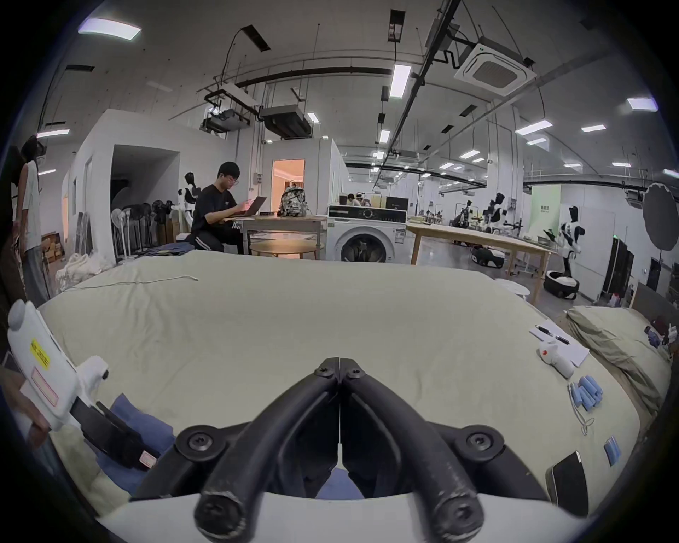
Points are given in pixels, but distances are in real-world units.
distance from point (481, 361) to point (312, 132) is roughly 7312 millimeters
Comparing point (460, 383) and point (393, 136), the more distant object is point (393, 136).
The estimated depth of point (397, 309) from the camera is 553 millimeters.
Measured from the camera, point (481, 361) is 332 millimeters away.
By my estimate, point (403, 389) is 289 millimeters from the camera.
